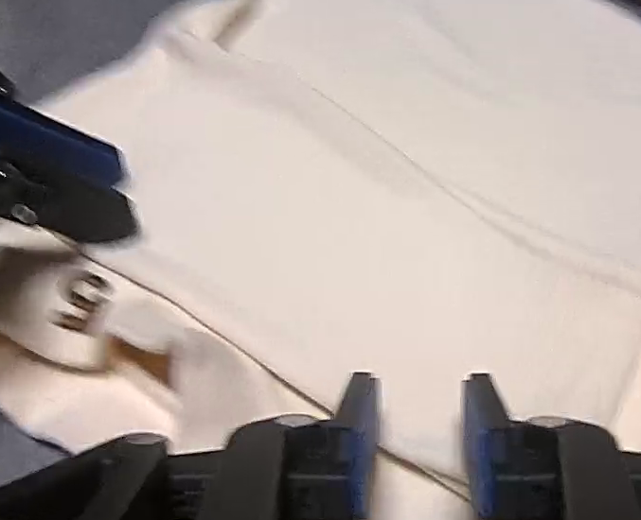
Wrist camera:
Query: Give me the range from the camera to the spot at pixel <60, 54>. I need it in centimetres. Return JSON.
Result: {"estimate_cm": 31.2}
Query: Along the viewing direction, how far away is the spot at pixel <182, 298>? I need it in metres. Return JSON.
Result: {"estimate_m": 0.201}
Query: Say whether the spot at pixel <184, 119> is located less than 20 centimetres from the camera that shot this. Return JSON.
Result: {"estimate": false}
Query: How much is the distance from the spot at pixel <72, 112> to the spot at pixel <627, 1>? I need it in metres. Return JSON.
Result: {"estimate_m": 0.323}
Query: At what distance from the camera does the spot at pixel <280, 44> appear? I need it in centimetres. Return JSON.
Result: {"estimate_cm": 30.3}
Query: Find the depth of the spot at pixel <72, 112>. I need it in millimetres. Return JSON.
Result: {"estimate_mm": 259}
